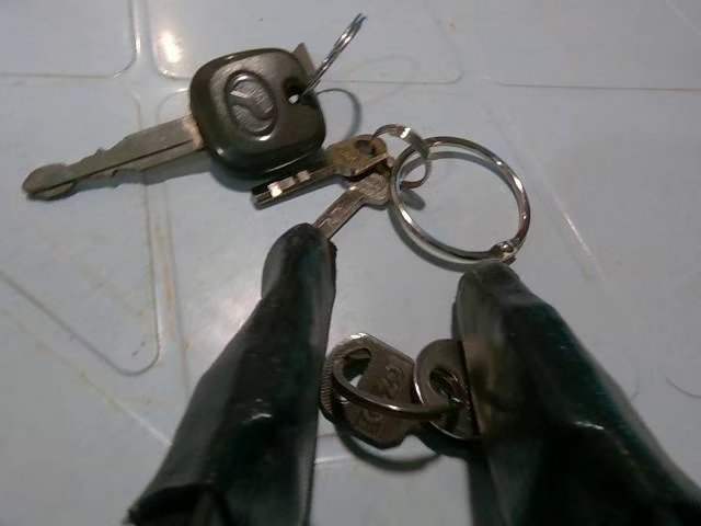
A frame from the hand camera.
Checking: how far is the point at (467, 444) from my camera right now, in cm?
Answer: 9.7 cm
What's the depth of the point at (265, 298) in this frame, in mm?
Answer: 85 mm
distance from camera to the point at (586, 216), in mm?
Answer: 140 mm
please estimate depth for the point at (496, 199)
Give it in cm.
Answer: 13.6 cm
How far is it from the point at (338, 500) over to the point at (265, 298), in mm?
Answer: 43 mm
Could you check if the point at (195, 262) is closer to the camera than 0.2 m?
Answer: yes
